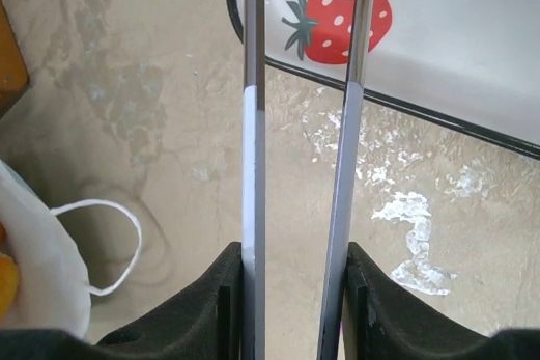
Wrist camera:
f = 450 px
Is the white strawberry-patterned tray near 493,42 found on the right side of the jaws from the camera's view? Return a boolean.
True
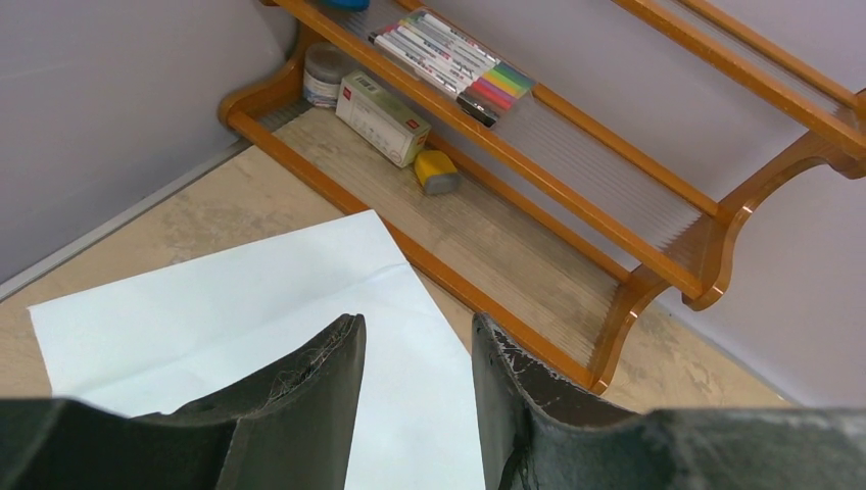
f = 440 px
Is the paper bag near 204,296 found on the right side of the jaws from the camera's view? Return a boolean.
False
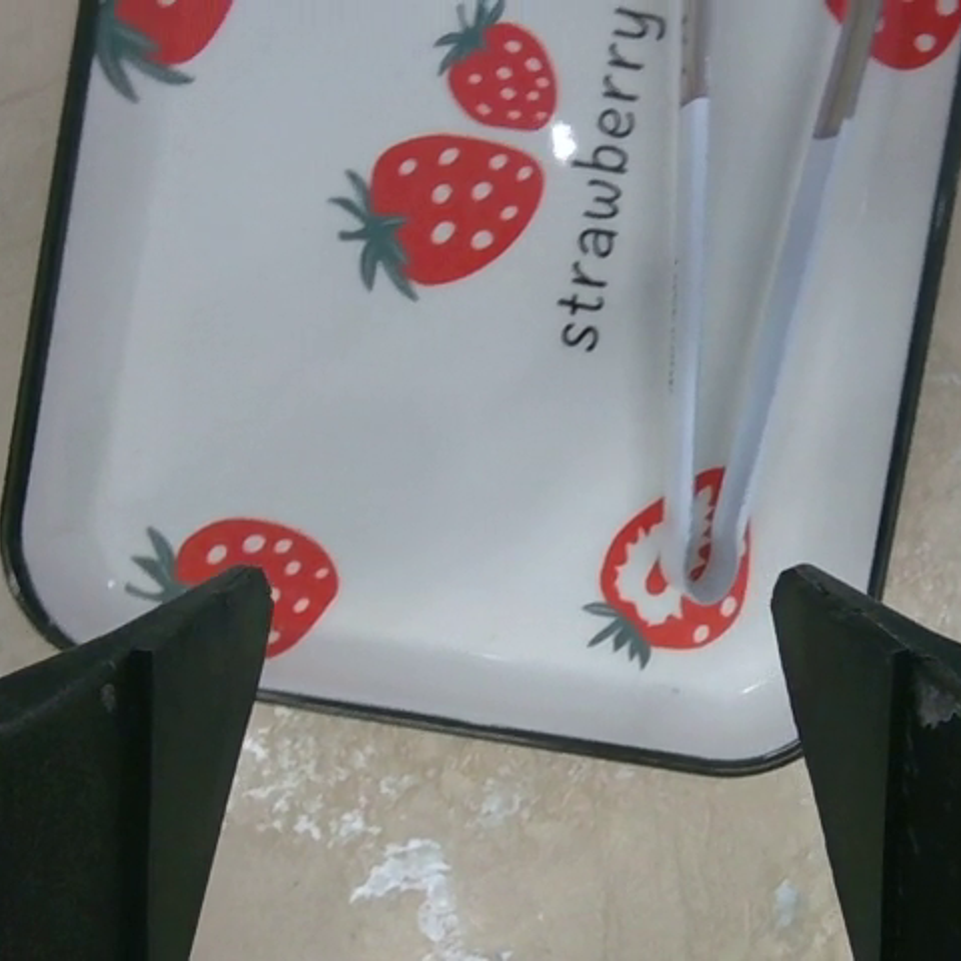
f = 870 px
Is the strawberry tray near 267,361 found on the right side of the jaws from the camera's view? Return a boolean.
False
